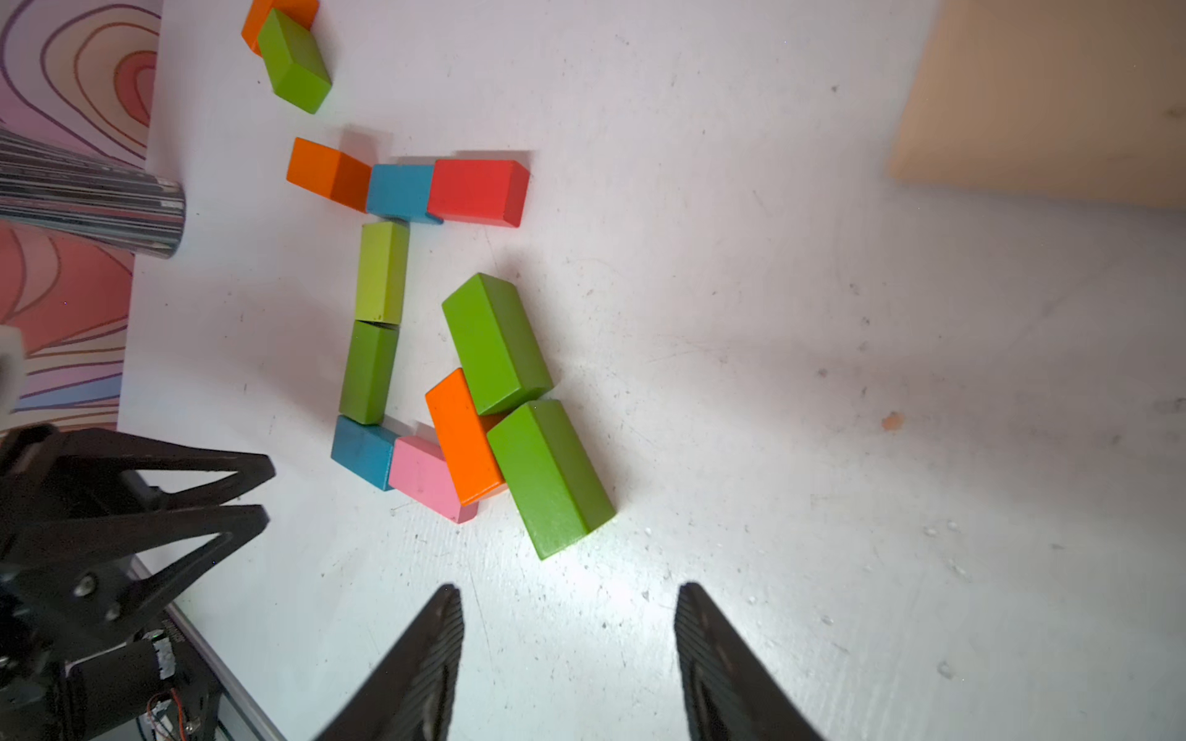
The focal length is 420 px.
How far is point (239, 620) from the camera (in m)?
0.368
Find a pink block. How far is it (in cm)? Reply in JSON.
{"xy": [422, 477], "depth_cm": 24.3}
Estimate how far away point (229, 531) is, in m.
0.211
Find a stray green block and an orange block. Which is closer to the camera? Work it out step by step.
Stray green block: pixel (298, 75), depth ≈ 30.8 cm
Orange block: pixel (463, 428), depth ≈ 20.9 cm
Compare the depths: 20.9 < 30.8
Closer to the camera: orange block
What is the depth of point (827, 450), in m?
0.157
